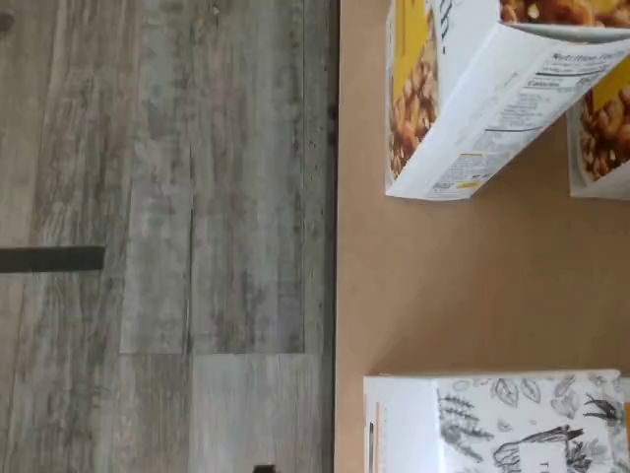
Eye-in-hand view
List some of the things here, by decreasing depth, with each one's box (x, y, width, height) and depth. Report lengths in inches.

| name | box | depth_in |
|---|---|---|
| white yellow snack box | [567, 57, 63, 143] | 14.7 |
| white yellow snack box | [385, 0, 245, 200] | 9.6 |
| white yellow snack box | [364, 371, 265, 102] | 7.6 |

